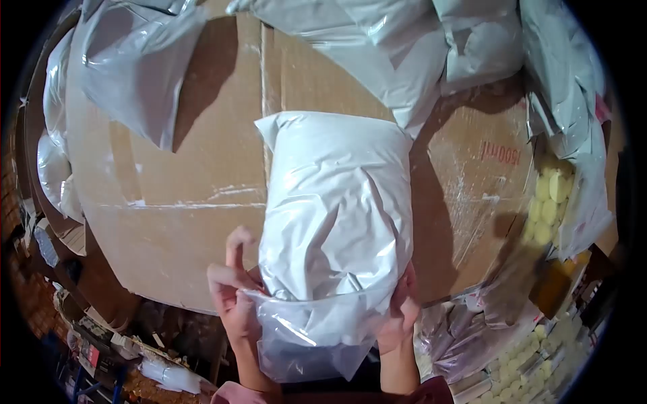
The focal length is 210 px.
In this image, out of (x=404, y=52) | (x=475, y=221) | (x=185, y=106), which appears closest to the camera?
(x=404, y=52)

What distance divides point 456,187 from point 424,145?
0.284 ft

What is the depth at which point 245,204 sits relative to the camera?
0.779ft

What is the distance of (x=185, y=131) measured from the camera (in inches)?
7.62

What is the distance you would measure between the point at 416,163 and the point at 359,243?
0.465 ft

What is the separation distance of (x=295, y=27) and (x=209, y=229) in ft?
0.809

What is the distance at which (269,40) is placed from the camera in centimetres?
16.2

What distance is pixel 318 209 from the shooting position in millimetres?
141

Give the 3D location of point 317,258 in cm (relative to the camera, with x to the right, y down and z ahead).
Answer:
(0.2, 4.4, 14.8)

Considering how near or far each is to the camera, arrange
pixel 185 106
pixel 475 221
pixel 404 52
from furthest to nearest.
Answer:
pixel 475 221
pixel 185 106
pixel 404 52

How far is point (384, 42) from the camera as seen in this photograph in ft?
0.405

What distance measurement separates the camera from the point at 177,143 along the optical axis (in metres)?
0.199

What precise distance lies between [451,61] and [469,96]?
84mm

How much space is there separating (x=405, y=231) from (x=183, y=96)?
26.3cm

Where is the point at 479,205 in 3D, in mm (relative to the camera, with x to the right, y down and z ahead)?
(270, 10, 262)

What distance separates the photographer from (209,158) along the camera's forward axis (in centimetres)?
21.1

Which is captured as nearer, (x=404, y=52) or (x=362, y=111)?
(x=404, y=52)

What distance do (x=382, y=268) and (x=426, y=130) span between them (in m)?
0.169

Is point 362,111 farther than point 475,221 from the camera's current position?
No

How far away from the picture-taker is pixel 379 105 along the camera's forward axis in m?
0.199

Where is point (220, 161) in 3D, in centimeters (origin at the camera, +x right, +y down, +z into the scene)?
(-10.7, -4.3, 21.4)

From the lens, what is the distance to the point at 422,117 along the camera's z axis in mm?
188
